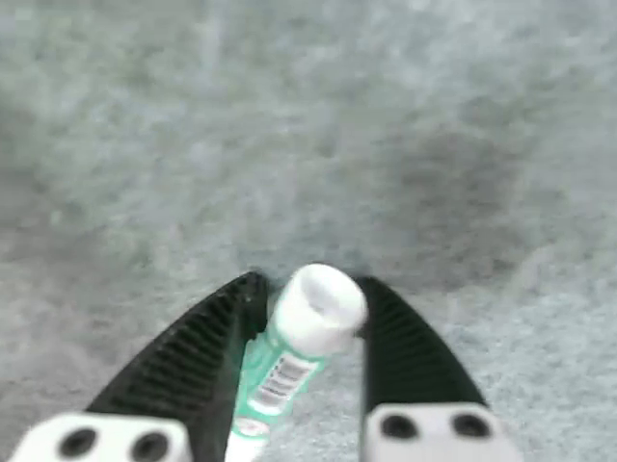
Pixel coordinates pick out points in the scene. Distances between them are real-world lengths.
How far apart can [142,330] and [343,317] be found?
2.88 inches

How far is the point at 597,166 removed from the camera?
0.102 meters

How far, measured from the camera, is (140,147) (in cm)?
10.6

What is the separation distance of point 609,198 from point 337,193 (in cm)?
6.6

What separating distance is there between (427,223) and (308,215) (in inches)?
1.23

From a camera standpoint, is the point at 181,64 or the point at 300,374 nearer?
the point at 181,64

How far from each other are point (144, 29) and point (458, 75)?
6.6 centimetres

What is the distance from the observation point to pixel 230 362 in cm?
10.3

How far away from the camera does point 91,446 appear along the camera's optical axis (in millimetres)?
73

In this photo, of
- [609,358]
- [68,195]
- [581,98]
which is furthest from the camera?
[609,358]

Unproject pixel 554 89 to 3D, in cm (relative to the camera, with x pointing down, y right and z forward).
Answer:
(-2.9, 5.3, 9.3)

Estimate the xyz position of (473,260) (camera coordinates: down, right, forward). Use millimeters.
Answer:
(9, 46, 119)

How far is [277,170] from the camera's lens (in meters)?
0.107

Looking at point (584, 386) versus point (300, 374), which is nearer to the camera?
point (300, 374)

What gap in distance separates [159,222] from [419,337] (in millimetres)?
73

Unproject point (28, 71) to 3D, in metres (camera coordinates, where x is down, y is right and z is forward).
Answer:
(-0.034, -0.061, 0.097)

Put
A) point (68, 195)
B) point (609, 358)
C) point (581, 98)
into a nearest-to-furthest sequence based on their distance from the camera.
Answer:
point (581, 98)
point (68, 195)
point (609, 358)

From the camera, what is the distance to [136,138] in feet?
0.344

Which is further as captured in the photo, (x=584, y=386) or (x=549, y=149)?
(x=584, y=386)

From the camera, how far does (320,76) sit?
3.70 inches

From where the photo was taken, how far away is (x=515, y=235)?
0.114 m

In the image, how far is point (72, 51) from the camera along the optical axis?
0.094 m

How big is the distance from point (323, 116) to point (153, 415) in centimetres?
7.1
